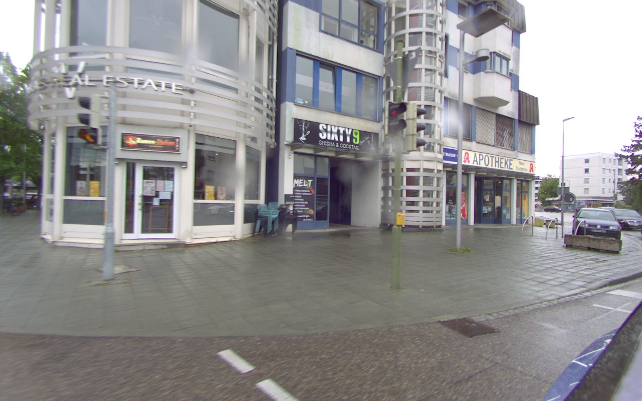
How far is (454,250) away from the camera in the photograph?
922cm

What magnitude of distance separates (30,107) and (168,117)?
165 inches

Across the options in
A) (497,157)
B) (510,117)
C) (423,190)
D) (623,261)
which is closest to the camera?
(623,261)

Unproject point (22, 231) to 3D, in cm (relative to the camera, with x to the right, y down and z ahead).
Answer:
(-1064, 121, 1199)

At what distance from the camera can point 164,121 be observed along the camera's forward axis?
30.9ft

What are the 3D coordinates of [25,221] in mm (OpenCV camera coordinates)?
(-13375, 1093, 15252)

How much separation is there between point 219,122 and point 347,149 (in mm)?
6320

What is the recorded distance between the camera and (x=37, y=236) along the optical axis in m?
10.8

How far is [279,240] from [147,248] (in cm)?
372

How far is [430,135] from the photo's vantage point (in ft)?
54.6

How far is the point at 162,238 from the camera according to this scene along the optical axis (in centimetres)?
942

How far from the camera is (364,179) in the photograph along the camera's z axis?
16.5m

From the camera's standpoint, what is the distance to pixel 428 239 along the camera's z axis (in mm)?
11477

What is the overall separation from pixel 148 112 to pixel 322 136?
6808mm

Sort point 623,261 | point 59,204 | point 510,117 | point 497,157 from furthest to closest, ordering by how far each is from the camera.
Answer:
point 510,117 → point 497,157 → point 59,204 → point 623,261

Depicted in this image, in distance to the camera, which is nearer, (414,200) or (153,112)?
(153,112)

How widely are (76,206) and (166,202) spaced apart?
8.54 ft

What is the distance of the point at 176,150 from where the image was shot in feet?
30.5

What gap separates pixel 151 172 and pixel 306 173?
20.6 ft

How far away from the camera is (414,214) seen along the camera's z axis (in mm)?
14379

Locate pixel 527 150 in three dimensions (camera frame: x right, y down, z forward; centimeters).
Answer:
(1469, -309, 2312)

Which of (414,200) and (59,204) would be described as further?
(414,200)

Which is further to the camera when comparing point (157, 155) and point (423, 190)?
point (423, 190)
